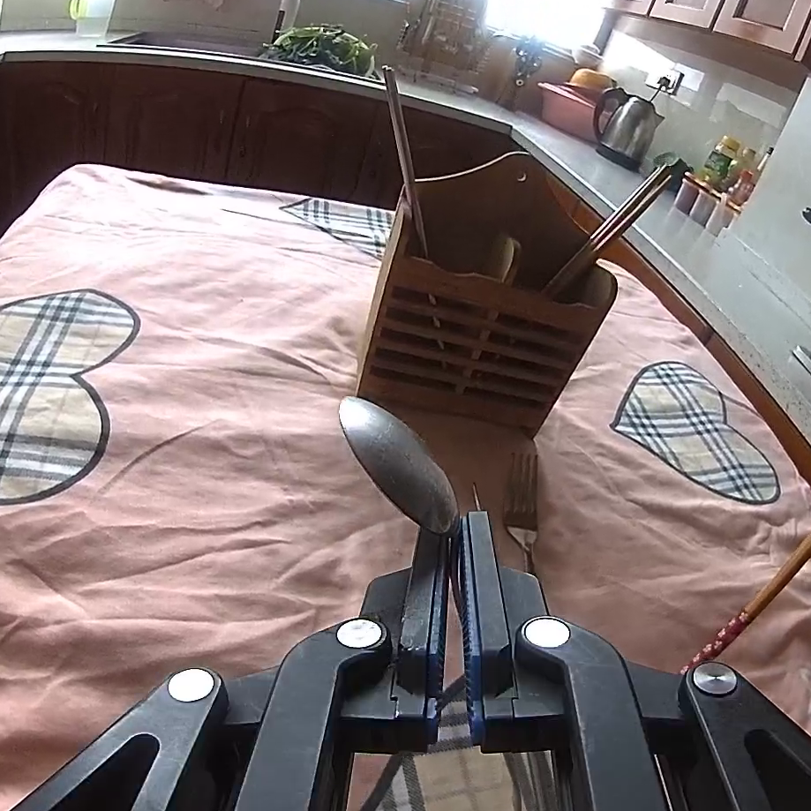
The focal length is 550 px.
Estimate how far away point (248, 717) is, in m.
0.062
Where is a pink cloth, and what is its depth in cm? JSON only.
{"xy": [191, 517], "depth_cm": 25.4}
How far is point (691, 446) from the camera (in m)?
0.469
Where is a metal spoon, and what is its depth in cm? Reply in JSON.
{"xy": [396, 460], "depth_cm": 10.9}
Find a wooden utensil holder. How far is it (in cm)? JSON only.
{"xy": [487, 332], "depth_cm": 34.8}
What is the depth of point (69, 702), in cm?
15.8
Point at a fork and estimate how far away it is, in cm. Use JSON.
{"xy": [522, 495], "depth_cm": 35.5}
